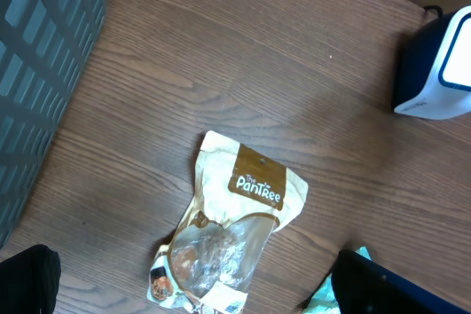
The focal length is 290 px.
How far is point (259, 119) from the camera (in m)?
0.389
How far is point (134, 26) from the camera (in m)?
0.373
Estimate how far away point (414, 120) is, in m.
0.419
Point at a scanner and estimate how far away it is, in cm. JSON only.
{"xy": [441, 61], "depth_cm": 34.7}
